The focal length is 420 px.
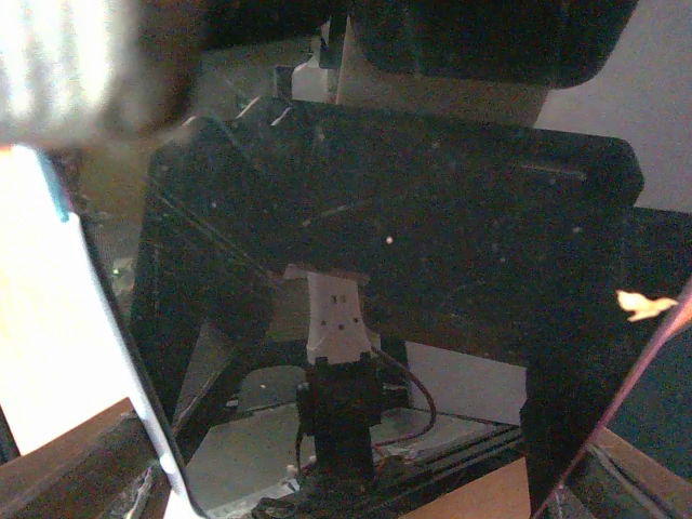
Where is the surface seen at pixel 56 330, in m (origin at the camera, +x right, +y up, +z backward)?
(-0.233, -0.059, -0.338)

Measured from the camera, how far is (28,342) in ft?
1.13

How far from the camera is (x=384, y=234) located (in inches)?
2.27

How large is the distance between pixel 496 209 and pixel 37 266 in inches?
16.49

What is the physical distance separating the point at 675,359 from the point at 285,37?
0.772 ft

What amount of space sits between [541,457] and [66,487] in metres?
0.08

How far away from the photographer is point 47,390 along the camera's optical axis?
1.074 feet

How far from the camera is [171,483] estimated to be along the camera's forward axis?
0.280 ft

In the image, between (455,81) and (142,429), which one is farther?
(142,429)

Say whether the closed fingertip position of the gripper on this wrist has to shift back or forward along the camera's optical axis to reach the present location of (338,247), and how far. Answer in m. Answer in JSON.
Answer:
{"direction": "back", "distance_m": 0.036}

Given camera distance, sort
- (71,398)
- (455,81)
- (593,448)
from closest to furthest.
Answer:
(455,81) → (593,448) → (71,398)

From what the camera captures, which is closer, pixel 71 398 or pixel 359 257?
pixel 359 257

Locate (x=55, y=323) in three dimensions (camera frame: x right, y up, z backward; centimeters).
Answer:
(-23.5, -5.4, -34.0)

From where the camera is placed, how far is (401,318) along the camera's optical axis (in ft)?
0.21

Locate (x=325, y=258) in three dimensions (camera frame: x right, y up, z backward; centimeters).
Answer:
(-0.3, 0.0, -6.1)

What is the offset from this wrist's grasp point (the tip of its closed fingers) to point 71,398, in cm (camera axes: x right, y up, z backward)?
(-20.9, -7.4, -22.2)

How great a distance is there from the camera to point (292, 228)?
0.193 ft

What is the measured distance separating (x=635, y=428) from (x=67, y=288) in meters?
0.40

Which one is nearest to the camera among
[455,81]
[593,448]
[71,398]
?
[455,81]

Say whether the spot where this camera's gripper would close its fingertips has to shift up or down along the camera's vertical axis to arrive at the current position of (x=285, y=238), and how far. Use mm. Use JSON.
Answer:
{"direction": "up", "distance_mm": 35}

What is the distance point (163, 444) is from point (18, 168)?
17.26 inches

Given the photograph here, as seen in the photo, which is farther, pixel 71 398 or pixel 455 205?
pixel 71 398

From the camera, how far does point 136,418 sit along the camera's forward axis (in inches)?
3.24

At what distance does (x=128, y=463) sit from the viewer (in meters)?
0.08

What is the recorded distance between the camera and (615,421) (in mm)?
202

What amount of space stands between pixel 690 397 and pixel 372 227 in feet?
0.72

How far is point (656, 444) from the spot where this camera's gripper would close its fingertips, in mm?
183
